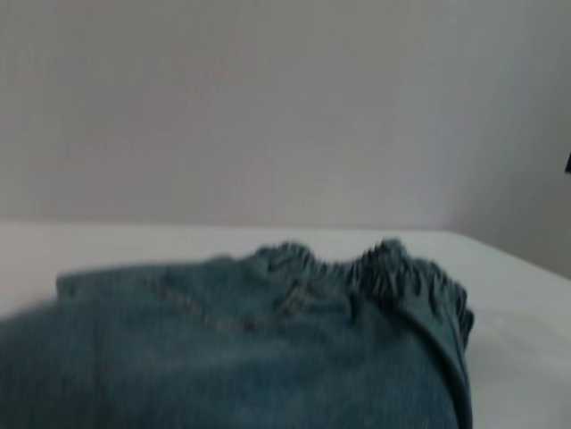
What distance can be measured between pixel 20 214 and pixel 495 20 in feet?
1.83

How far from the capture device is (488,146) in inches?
29.16

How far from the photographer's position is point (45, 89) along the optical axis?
0.41m

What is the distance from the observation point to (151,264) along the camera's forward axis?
1.314 ft

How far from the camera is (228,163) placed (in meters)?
0.52

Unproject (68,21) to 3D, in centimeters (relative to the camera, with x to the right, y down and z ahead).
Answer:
(-15.3, -14.2, 39.8)

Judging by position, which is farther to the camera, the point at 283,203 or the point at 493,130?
the point at 493,130

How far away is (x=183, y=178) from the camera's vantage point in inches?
19.69

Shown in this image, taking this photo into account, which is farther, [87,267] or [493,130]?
[493,130]

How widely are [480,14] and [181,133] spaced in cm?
38.5

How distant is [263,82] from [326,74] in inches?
2.86

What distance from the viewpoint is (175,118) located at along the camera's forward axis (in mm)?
472

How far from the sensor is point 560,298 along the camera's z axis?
56.6cm

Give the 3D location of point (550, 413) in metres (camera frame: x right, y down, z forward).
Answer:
(0.164, 0.119, 0.332)

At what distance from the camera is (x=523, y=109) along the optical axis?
751mm

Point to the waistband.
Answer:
(393,273)

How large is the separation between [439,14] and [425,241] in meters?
0.26

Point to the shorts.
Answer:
(267,358)

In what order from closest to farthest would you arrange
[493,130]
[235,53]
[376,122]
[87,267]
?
[87,267]
[235,53]
[376,122]
[493,130]
